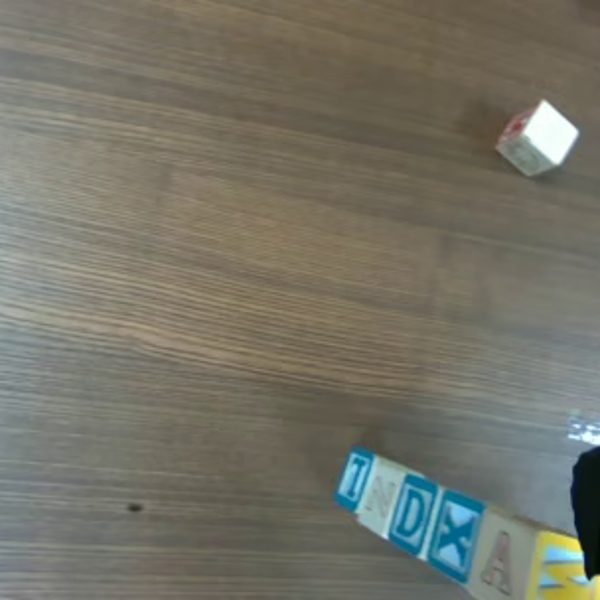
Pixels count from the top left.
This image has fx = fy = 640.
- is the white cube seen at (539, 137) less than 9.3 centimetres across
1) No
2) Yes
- 2
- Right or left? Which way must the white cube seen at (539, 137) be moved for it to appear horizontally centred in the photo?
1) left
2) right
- 1
